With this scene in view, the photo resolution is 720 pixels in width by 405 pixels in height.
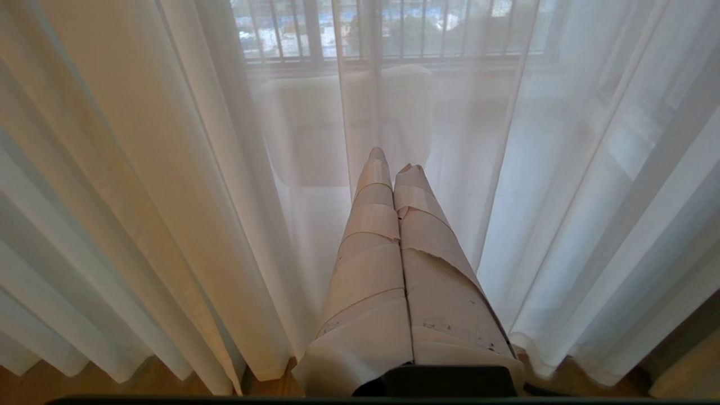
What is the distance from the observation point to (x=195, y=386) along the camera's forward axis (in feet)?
3.421

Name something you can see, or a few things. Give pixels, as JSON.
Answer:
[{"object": "wooden floor", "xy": [168, 386]}]
